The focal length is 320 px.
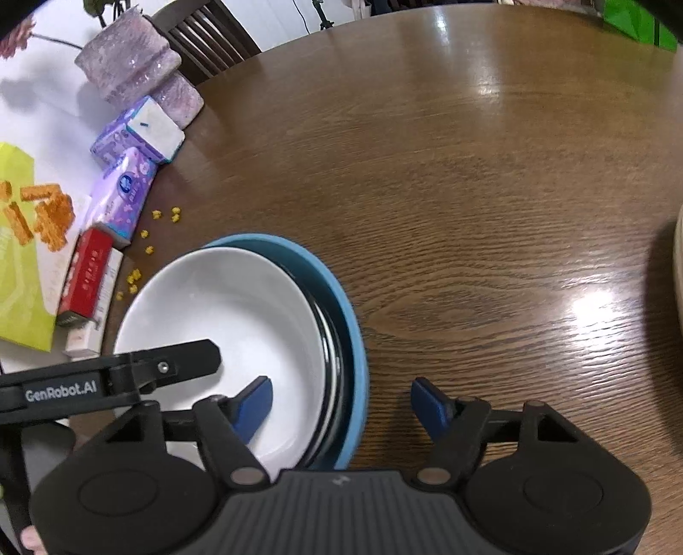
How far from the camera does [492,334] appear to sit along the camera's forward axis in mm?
176

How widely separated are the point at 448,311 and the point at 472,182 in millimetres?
108

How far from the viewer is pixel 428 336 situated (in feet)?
0.619

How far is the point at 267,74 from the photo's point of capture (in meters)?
0.392

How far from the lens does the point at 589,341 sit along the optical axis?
15.3 centimetres

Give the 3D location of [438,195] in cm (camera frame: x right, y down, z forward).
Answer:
(7.2, -8.4, 22.0)

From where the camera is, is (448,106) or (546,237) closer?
(546,237)

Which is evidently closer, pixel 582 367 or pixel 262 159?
pixel 582 367

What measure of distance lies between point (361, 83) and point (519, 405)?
1.182ft

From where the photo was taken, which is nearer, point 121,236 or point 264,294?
point 264,294

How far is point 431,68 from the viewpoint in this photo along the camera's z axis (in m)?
0.283

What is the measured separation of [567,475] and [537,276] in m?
0.162

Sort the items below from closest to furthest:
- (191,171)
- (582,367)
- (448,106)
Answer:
(582,367) < (448,106) < (191,171)

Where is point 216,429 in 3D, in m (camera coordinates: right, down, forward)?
(-0.033, 0.031, 0.073)

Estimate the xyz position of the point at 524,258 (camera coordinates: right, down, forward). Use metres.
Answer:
(0.121, -0.033, 0.184)

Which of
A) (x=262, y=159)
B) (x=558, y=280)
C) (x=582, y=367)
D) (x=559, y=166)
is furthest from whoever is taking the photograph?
(x=262, y=159)

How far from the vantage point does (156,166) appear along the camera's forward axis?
37.6 centimetres

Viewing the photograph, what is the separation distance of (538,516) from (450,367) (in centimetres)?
14.2

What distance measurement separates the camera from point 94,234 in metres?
0.285

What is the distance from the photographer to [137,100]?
0.319 metres

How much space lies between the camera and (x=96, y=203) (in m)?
0.296

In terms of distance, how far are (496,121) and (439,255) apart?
0.158m

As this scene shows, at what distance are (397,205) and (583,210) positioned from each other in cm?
14.8
